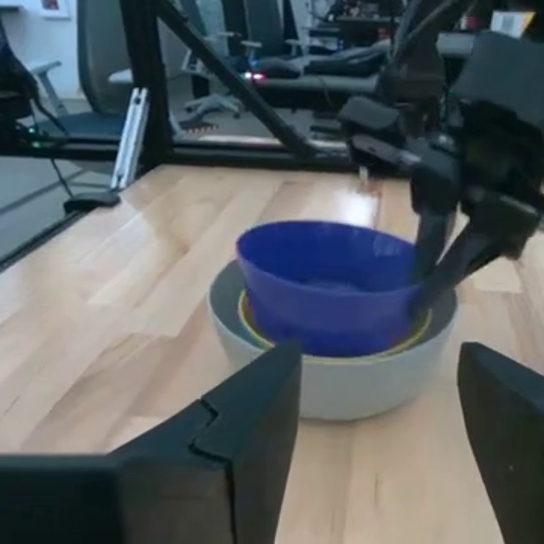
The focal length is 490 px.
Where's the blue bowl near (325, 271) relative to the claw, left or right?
Left.
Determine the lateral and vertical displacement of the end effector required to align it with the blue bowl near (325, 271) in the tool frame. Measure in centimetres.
2.3 centimetres to the left, 6.8 centimetres down.
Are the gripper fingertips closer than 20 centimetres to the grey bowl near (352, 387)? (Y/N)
Y.
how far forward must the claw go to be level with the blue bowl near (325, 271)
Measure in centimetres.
~24.2 centimetres.
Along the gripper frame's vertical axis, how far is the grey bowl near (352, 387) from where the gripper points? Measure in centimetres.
10.0 centimetres down.
